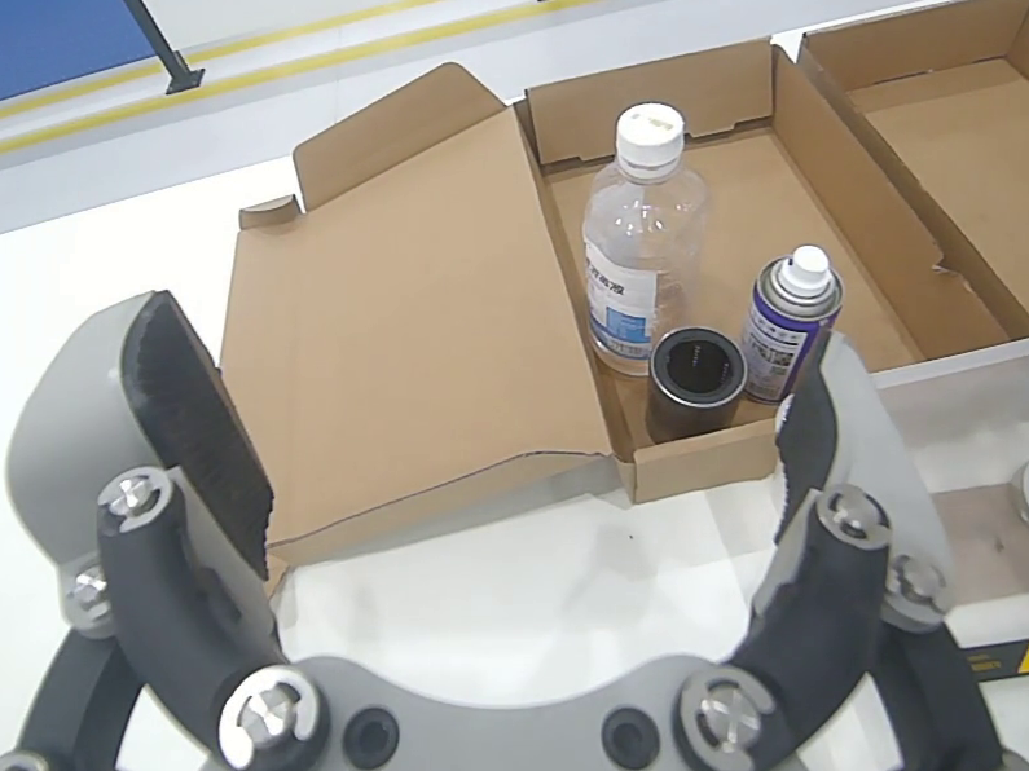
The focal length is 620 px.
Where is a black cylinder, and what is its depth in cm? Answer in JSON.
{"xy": [694, 361], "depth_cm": 34.2}
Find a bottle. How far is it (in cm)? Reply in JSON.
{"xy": [647, 205], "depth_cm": 29.7}
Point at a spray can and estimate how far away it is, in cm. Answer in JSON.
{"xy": [797, 290], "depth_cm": 30.8}
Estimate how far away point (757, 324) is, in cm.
33.0
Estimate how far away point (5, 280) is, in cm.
57.8
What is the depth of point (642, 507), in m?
0.361
